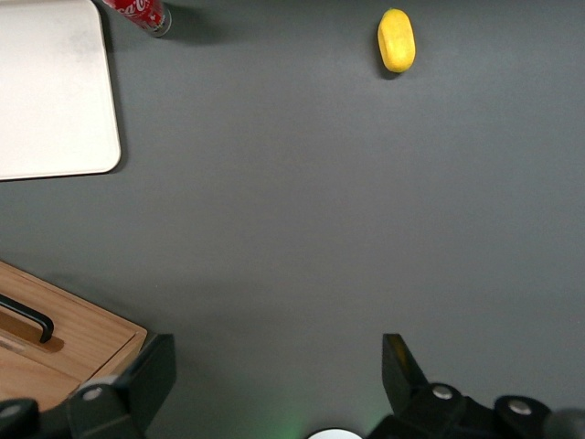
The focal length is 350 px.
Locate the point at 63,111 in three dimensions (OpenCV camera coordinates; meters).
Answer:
(-0.371, -0.173, 0.555)

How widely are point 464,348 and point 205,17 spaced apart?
2.279 feet

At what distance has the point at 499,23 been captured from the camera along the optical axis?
1.746 feet

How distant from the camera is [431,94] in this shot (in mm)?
549

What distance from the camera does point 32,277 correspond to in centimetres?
58.7

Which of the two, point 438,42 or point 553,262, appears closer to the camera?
point 438,42

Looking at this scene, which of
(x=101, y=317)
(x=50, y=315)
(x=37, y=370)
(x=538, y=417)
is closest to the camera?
(x=538, y=417)

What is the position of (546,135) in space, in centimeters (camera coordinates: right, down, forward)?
(39.9, -13.5, 55.8)

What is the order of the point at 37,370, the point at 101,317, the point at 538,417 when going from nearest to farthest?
the point at 538,417 < the point at 37,370 < the point at 101,317

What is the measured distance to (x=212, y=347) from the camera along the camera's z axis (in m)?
0.615

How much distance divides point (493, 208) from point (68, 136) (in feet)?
2.299

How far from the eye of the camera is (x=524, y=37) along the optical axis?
21.07 inches

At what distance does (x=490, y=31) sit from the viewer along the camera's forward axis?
53.4 centimetres

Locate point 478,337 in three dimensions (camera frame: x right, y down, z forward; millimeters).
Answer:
(318, 204, 611)

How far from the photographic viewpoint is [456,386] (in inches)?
24.62

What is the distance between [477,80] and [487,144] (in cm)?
10.1

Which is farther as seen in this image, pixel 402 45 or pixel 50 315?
pixel 50 315

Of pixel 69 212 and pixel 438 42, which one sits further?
pixel 69 212

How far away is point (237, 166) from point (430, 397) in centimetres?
51.0

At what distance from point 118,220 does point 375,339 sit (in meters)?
0.481

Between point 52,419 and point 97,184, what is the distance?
55.6 centimetres

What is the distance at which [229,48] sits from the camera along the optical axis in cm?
54.0

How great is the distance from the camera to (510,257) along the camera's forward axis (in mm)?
589
